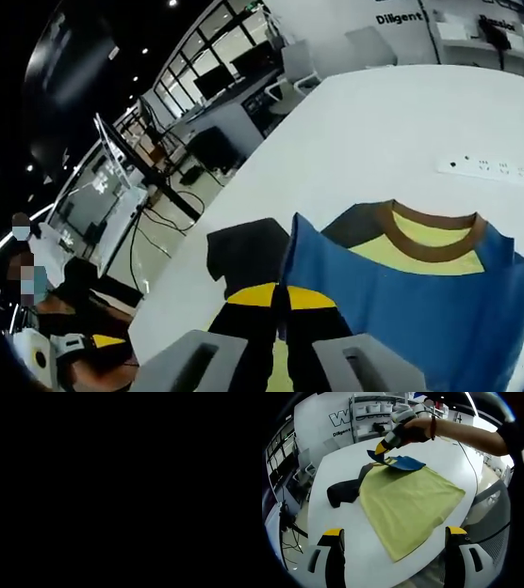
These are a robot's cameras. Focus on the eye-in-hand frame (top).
| the brown collar @ 431,232 depth from viewpoint (centimetres) | 16.2 |
| the brown collar @ 431,232–the surface at 289,214 distance (centimetres) | 21.2 |
| dist the surface at 321,135 to the surface at 264,189 (centimetres) | 18.8 |
| the surface at 211,31 camera distance (centimetres) | 280.0 |
